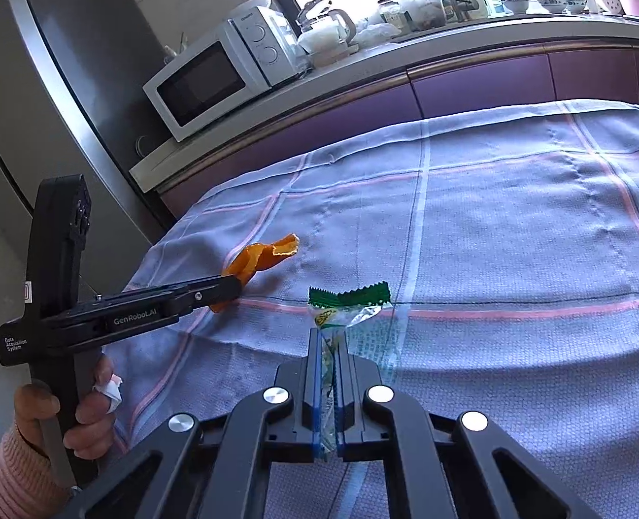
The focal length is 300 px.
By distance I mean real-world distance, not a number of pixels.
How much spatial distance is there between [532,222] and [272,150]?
0.60 m

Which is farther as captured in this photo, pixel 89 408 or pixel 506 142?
pixel 506 142

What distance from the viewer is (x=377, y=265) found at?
0.20m

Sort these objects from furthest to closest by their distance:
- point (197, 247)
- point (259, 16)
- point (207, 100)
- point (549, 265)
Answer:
point (207, 100) > point (259, 16) > point (197, 247) > point (549, 265)

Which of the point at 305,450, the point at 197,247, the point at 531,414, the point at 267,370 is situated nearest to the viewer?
the point at 305,450

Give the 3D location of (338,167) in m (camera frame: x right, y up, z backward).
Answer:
(0.021, 0.106, -0.338)

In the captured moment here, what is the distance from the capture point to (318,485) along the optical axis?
10.8cm

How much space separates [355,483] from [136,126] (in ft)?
3.44

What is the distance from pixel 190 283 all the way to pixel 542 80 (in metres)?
0.74

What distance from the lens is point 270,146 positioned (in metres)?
0.65

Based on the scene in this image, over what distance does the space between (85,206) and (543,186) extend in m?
0.33

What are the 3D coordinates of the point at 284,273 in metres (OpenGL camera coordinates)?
(-0.027, -0.011, -0.237)

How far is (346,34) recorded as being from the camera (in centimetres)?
75.4

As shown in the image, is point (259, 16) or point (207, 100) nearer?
point (259, 16)

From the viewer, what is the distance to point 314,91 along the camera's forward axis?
556mm

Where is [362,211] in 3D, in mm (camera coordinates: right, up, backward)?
(36, 40, -251)

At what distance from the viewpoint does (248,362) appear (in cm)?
18.3

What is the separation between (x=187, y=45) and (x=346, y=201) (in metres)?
1.07

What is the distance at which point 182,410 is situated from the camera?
17.4cm

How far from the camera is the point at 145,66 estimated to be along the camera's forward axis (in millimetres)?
831

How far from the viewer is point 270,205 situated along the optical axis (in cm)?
33.8

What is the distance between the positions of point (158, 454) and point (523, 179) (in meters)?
0.26

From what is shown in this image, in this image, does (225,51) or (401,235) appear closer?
(401,235)
